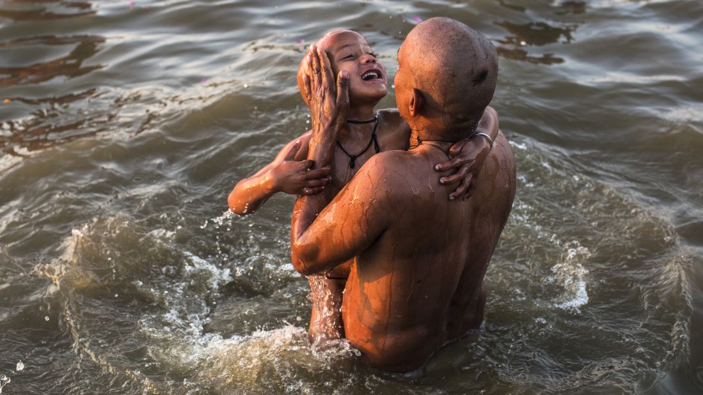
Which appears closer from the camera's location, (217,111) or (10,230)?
(10,230)

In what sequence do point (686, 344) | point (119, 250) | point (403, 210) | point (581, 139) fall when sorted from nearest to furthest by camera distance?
point (403, 210) < point (686, 344) < point (119, 250) < point (581, 139)

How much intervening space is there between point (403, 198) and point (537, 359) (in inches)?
60.4

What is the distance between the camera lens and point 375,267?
3.02 metres

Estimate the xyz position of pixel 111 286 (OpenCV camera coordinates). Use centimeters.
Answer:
(-151, 56, 465)

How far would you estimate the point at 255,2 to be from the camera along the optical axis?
9.35 m

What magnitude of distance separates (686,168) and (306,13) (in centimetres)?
497

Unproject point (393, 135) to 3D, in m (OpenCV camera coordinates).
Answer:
(0.19, -0.28, 3.30)

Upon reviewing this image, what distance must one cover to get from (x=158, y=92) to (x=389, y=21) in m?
2.84

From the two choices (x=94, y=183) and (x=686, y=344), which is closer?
(x=686, y=344)

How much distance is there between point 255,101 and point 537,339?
385 cm

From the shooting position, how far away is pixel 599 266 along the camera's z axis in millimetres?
4609

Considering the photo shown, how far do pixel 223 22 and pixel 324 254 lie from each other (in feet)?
21.4

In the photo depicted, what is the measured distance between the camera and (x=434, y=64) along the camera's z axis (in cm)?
266

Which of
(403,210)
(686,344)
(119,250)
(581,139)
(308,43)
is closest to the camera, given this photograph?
(403,210)

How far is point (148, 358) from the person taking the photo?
13.2 ft

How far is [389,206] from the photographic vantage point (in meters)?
2.75

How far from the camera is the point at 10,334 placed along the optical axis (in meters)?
4.29

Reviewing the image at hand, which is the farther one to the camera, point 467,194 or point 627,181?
point 627,181

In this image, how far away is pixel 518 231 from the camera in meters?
5.00

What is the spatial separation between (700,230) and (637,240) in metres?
0.45

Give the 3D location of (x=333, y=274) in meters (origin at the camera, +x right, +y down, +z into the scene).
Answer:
(-0.08, 0.36, 3.44)

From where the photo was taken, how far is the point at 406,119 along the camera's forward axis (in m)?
2.87
